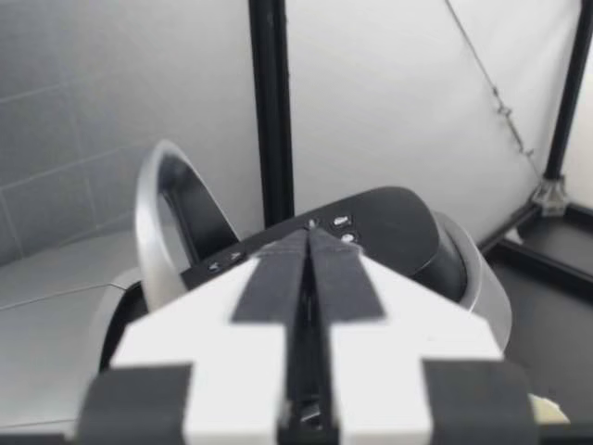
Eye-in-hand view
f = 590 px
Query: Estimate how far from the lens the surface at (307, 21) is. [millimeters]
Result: 446 millimeters
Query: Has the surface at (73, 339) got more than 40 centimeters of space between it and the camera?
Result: no
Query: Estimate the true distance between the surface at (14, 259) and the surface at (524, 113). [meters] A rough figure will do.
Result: 0.67 meters
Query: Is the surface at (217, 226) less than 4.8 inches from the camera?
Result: no
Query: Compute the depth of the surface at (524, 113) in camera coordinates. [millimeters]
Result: 803 millimeters
